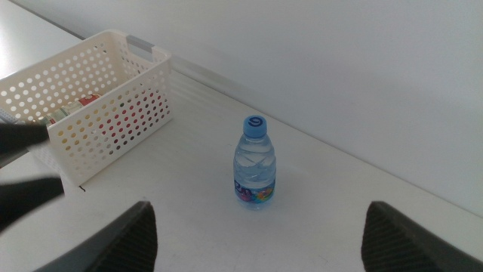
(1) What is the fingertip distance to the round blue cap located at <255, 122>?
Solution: 33.6 cm
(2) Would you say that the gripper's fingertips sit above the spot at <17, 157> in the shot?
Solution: no
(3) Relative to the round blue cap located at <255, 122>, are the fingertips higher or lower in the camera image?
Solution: lower
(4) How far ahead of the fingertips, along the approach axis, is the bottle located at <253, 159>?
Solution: 33.1 cm
